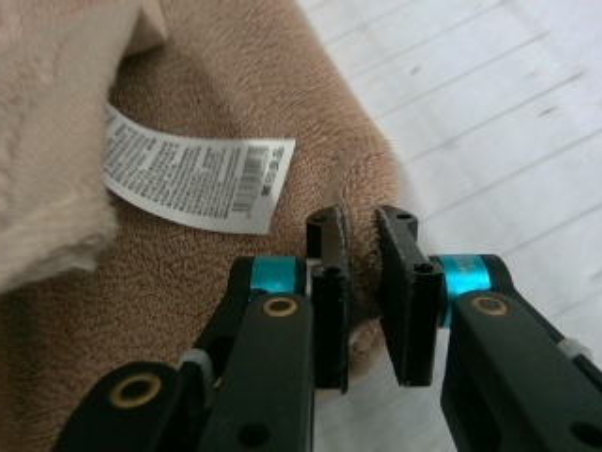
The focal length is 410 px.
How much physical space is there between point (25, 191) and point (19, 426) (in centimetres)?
6.2

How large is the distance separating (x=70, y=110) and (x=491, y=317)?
0.439ft

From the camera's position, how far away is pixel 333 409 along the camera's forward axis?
0.105 metres

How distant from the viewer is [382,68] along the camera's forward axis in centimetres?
13.8

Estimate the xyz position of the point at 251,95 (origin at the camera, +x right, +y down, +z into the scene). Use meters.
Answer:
(-0.015, -0.040, 0.124)

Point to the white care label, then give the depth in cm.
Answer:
[194, 170], 11.8 cm

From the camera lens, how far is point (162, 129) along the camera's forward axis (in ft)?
0.431

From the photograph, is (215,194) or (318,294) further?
(215,194)

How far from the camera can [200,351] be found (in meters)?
0.065

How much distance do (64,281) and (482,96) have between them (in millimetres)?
133

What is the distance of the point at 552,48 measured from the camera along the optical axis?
0.422ft

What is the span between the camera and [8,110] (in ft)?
0.464

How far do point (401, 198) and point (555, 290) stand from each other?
47 mm

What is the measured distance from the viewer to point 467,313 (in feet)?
0.213

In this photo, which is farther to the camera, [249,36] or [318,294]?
[249,36]

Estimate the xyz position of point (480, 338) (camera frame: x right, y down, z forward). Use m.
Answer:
(0.027, 0.017, 0.059)

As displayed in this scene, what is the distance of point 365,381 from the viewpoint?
0.328 ft

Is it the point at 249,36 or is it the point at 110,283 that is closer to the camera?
the point at 110,283
